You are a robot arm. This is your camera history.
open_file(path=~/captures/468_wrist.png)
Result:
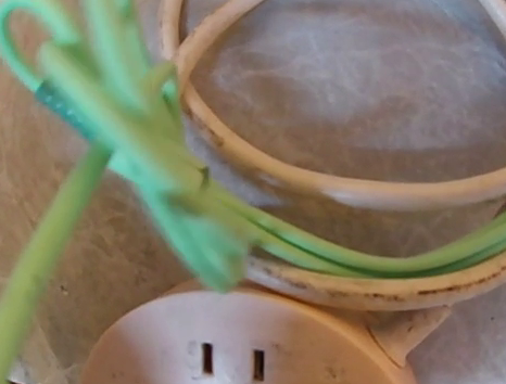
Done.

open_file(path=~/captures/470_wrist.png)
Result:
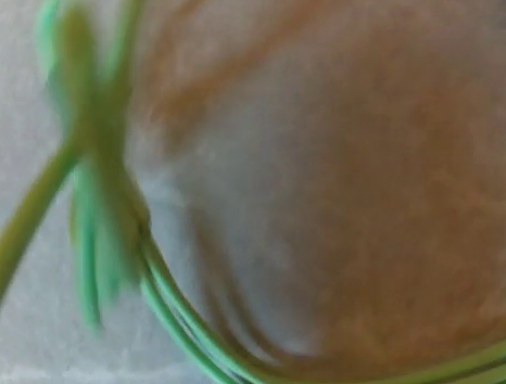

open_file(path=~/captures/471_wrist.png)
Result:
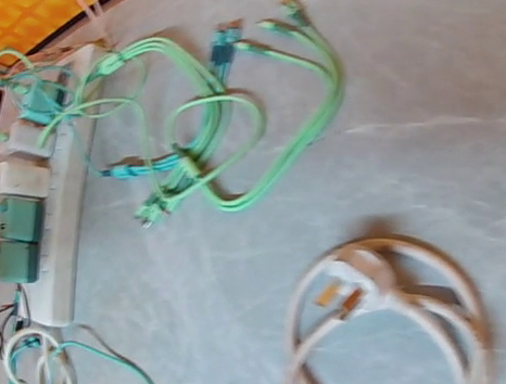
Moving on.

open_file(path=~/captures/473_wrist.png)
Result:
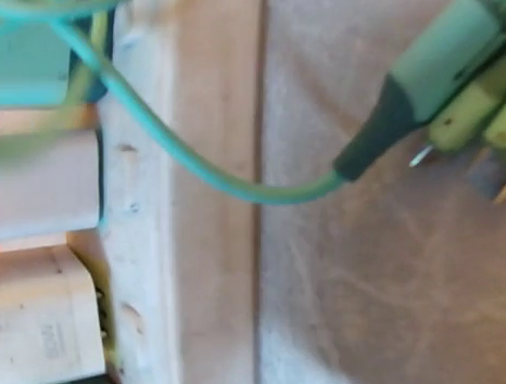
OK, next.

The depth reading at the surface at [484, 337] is 8 cm.
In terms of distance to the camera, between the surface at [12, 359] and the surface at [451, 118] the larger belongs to the surface at [12, 359].
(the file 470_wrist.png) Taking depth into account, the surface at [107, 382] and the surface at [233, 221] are 8 cm apart.
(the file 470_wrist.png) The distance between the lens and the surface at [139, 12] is 12 cm.
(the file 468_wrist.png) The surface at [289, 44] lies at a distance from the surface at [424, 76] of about 4 cm.
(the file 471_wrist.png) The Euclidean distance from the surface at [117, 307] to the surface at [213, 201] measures 14 cm.
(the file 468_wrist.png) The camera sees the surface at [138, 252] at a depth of 14 cm.
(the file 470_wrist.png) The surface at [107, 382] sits 14 cm from the camera.
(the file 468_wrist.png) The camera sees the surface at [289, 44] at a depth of 13 cm.
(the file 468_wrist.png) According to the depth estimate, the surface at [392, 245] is 13 cm from the camera.
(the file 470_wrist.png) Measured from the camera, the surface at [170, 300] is 12 cm away.
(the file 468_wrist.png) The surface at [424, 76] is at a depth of 12 cm.
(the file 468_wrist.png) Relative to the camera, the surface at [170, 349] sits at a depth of 11 cm.
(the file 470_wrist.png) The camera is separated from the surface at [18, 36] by 15 cm.
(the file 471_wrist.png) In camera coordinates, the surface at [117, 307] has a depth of 39 cm.
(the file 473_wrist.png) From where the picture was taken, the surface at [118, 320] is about 13 cm away.
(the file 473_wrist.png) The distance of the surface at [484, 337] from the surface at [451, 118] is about 4 cm.
